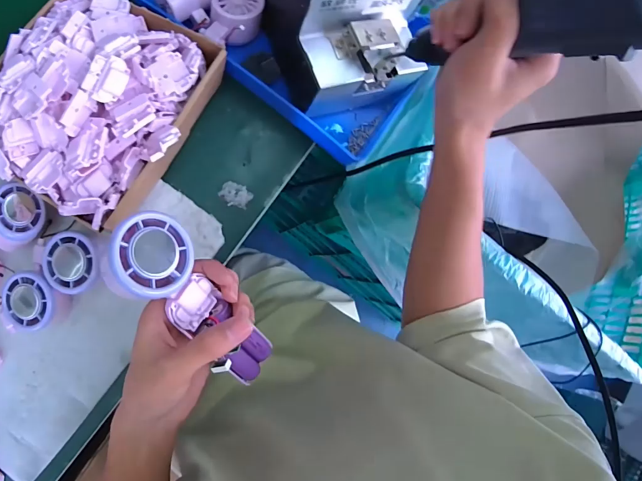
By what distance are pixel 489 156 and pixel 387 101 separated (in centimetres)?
36.4

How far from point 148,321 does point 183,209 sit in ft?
0.452

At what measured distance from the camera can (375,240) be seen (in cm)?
49.2

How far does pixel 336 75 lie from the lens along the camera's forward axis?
31.7 centimetres

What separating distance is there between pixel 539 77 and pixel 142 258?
27.0 centimetres

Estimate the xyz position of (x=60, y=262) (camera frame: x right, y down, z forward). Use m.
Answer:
(-0.218, 0.022, 0.270)

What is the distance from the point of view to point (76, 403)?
31.0 centimetres

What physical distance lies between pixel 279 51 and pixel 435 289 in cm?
27.8

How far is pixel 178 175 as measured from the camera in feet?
1.167

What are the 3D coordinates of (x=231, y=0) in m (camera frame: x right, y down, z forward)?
(-0.080, -0.242, 0.323)

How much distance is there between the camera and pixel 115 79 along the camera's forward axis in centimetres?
25.1

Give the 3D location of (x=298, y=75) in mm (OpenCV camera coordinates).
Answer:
(-18, -159, 346)

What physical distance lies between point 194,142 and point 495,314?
399 mm

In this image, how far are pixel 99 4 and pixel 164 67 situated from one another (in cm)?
10.9

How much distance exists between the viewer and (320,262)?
117.8 cm

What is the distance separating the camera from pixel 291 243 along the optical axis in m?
1.125

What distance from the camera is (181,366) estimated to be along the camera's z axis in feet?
0.719

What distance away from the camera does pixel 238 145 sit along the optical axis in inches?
14.89
